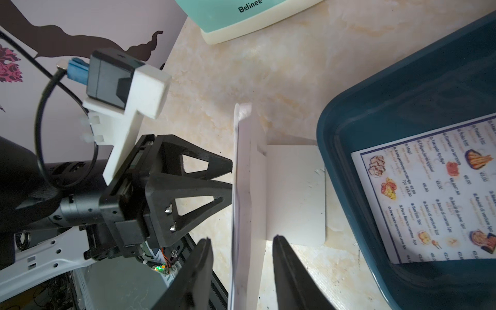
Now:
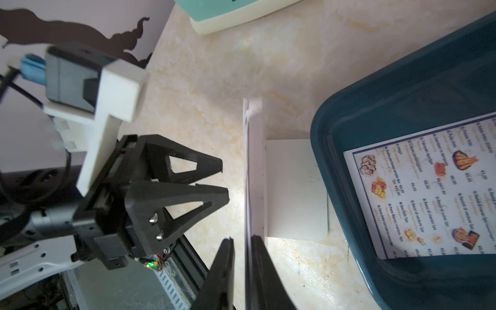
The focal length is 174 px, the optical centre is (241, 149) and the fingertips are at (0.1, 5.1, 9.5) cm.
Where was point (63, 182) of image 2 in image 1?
[89, 173]
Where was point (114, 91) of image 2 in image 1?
[142, 90]
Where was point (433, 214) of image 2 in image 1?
[447, 216]
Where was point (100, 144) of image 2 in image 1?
[126, 137]
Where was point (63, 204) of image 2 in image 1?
[88, 193]
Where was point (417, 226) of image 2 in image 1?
[431, 229]
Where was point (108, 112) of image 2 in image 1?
[136, 108]
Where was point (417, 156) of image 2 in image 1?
[427, 156]
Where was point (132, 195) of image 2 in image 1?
[152, 184]
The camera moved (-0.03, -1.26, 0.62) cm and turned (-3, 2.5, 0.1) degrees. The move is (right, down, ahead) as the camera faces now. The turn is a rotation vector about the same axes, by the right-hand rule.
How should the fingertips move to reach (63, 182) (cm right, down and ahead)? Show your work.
In image 1: (89, 173)
Lens distortion: small
With the camera's turn undone = (89, 173) rotated by (3, -2.5, -0.1) degrees = (76, 165)
Shift in y = 165 - 182 = -17 px
Pixels from centre = 165 - 149 = 16 px
Depth = (focal length * move down - pixels from centre * move ahead) / shift = (174 * (-1.26) - 16 * 0.62) / (-17) = (-219.24 - 9.92) / (-17) = -229.16 / (-17) = 13.5 cm
Right of the camera ~ -13.9 cm
Down from the camera ~ 2.4 cm
From the fingertips = (right, down, depth) - fingertips = (-13.9, 2.4, 13.5) - (0.1, 5.1, 9.5) = (-14.0, -2.7, 4.0) cm
Between the fingers? no
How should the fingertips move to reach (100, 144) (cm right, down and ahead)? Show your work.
In image 1: (126, 137)
Lens distortion: small
With the camera's turn undone = (126, 137) rotated by (3, -2.5, -0.1) degrees = (114, 128)
Shift in y = 128 - 144 = -16 px
Pixels from centre = 128 - 149 = -21 px
Depth = (focal length * move down - pixels from centre * move ahead) / shift = (174 * (-1.26) - (-21) * 0.62) / (-16) = (-219.24 - (-13.02)) / (-16) = -206.22 / (-16) = 12.9 cm
Right of the camera = (x - centre x) * depth / focal length = (100 - 241) * 12.9 / 174 = -10.5 cm
Down from the camera = (y - centre y) * depth / focal length = (144 - 149) * 12.9 / 174 = -0.4 cm
From the fingertips = (right, down, depth) - fingertips = (-10.5, -0.4, 12.9) - (0.1, 5.1, 9.5) = (-10.6, -5.5, 3.4) cm
Between the fingers? no
